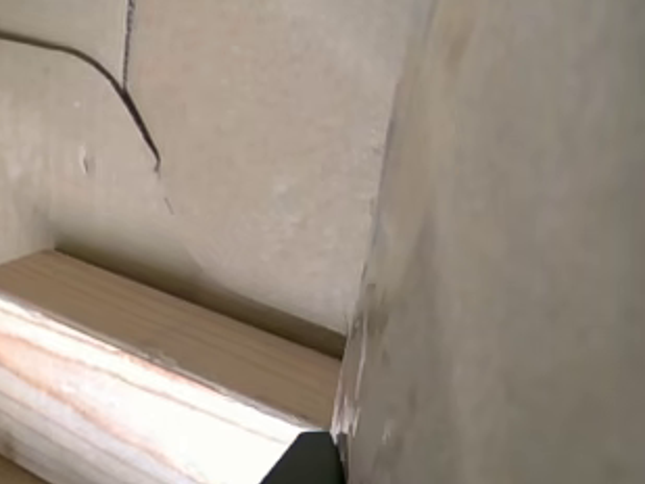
How far away does pixel (x=82, y=368) sit from the point where this was shot? A rough figure will do. 23cm.
Judging from the image, how far is pixel (x=126, y=482) from pixel (x=82, y=368)? A rough figure will do. 4cm.
What is the distance between the camera and pixel (x=126, y=482)? A rough figure will do. 24cm.
how far away is pixel (x=349, y=19) from the camera in this shot
A rough figure will do. 22cm.
Ranking pixel (x=128, y=251) and pixel (x=297, y=34) by distance from the camera, which comes out farther? Pixel (x=128, y=251).
depth check: pixel (x=239, y=445) vs pixel (x=53, y=420), which is farther Pixel (x=53, y=420).
